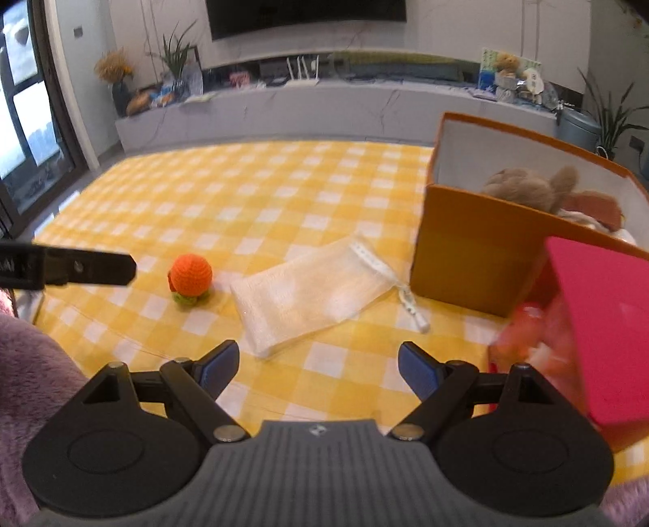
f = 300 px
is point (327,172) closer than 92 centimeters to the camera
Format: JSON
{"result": true}
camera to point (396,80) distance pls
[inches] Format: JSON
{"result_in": 58.2}
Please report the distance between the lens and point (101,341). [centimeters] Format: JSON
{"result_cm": 25.7}
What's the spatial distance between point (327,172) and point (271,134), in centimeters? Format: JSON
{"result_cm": 150.8}
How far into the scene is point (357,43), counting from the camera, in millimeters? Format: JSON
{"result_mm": 1396}
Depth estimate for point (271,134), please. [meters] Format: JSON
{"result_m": 1.742}
